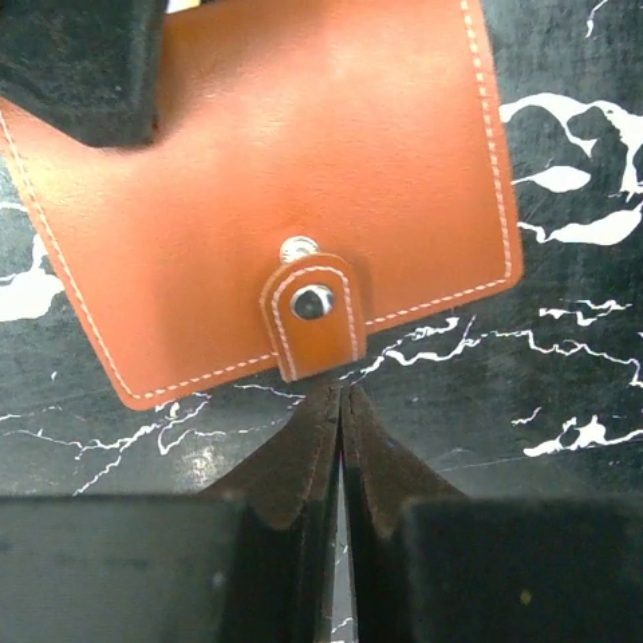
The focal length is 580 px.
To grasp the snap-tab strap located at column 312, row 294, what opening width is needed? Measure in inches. 0.8 inches
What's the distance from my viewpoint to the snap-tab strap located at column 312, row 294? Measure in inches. 4.9 inches
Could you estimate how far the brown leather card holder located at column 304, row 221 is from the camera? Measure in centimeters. 12.9 centimeters
